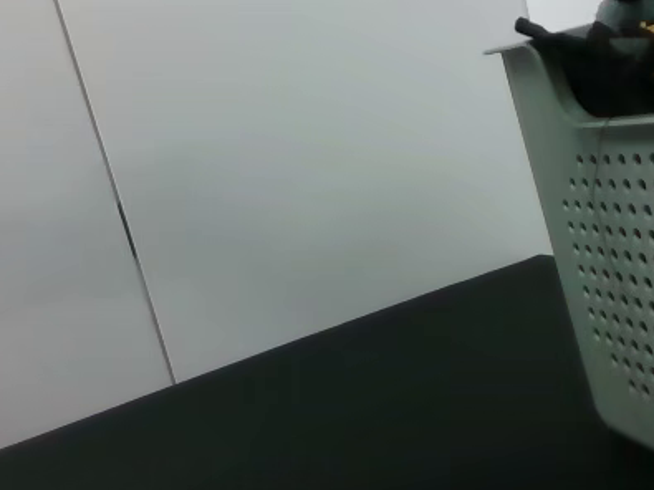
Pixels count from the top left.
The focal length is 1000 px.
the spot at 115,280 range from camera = 30.0 inches
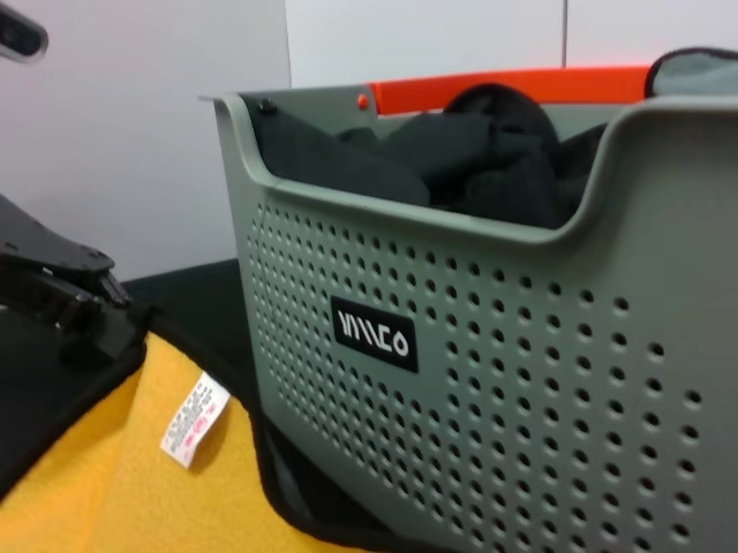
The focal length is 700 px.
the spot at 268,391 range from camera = 15.6 inches
